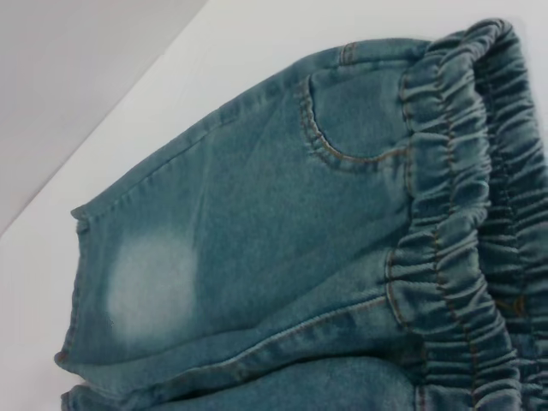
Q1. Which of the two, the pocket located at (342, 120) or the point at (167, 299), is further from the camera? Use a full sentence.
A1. In this photo, of the pocket located at (342, 120) and the point at (167, 299), the more distant one is the point at (167, 299).

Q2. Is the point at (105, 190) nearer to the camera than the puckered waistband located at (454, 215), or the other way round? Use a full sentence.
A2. Of the point at (105, 190) and the puckered waistband located at (454, 215), the one nearer the lens is the puckered waistband located at (454, 215).

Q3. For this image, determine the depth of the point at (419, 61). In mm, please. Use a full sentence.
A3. The range from the camera to the point at (419, 61) is 274mm.

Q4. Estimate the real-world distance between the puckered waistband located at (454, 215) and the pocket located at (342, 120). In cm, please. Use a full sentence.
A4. The straight-line distance between the puckered waistband located at (454, 215) and the pocket located at (342, 120) is 10.7cm.

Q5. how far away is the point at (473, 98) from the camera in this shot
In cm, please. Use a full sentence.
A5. The depth of the point at (473, 98) is 24.1cm.

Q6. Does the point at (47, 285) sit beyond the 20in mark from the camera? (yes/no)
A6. yes

